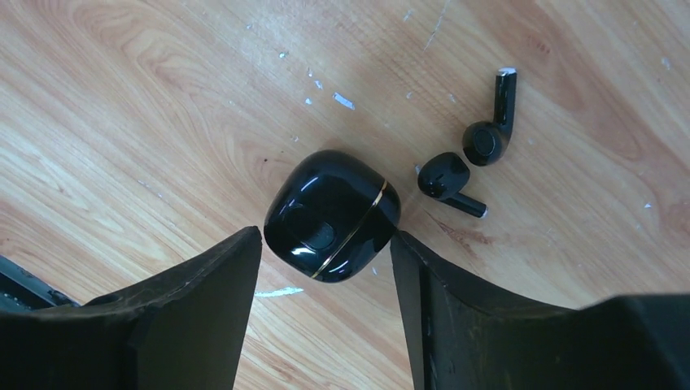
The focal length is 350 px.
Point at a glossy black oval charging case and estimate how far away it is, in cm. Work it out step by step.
Position in the image: (334, 211)
Endpoints: (298, 269), (367, 166)
Apparent size = sqrt((367 - 298)**2 + (269 - 166)**2) = 124 px
Physical size ~ 4.7 cm
Depth = focal length * physical size / apparent size = 350 * 4.7 / 124 = 13.3 cm
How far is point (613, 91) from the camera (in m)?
0.11
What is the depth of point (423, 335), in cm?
11.1
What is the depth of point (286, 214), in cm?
12.7
